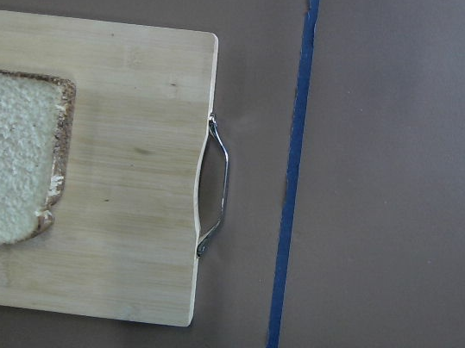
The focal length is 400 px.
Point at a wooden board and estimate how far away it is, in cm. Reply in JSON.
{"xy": [135, 107], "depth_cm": 31.9}
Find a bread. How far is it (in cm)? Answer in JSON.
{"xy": [22, 154], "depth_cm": 31.9}
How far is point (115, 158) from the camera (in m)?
0.323
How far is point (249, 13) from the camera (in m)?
0.326
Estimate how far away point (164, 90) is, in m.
0.318
